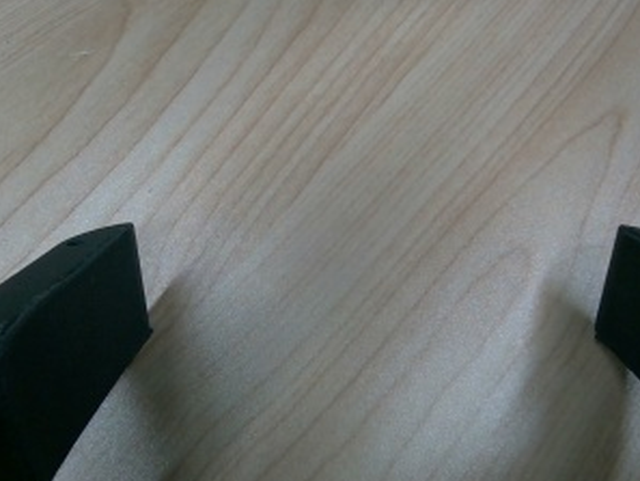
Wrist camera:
camera range to the point at column 531, row 115 (cm):
12
nearer to lens (the point at column 552, row 385 / the point at column 324, row 48):
point at column 552, row 385
the point at column 117, row 285 z-depth (cm):
8
